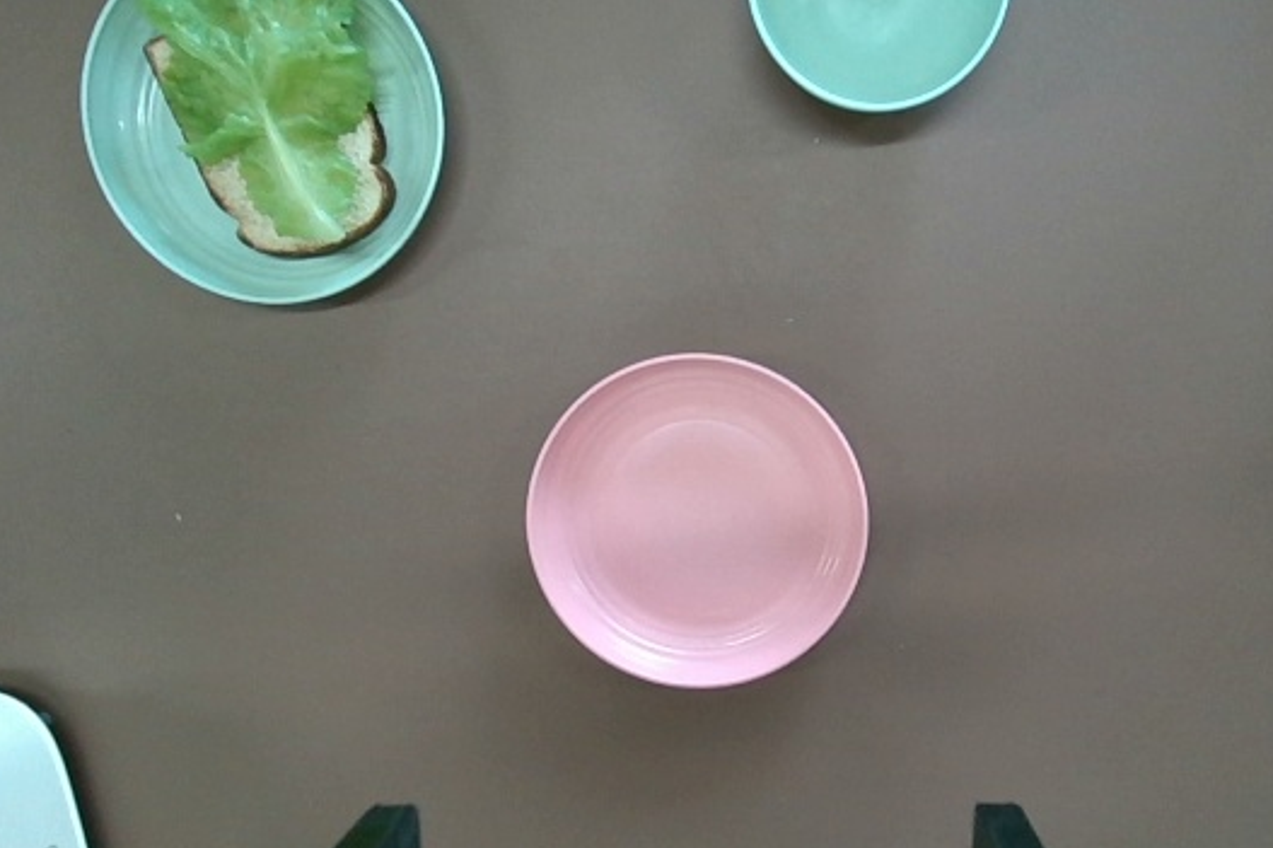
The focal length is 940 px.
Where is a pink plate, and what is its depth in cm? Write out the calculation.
Position in the image: (694, 508)
Edge pixels: (527, 521), (865, 521)
Size in pixels = 865 − 527 = 338 px
Physical size ≈ 19.7 cm
Distance from the camera = focal length × physical size / size in pixels = 940 × 19.7 / 338 = 54.8 cm
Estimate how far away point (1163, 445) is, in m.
0.557
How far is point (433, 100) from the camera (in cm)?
52.3
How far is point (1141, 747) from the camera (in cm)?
58.5
